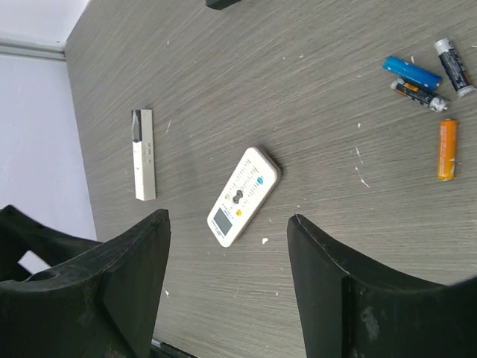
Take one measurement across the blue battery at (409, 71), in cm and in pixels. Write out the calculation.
True size ≈ 4.2 cm
Edges: (385, 61), (439, 85)
Apparent size = sqrt((439 - 385)^2 + (85 - 61)^2) = 59 px
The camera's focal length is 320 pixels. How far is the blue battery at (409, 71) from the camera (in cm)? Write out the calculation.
Distance = focal length * true size / apparent size = 320 * 4.2 / 59 = 22.8 cm
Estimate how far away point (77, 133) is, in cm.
88.6
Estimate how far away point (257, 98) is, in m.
0.362
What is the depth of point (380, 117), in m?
0.265
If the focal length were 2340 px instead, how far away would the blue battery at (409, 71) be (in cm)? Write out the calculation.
Distance = focal length * true size / apparent size = 2340 * 4.2 / 59 = 166.6 cm
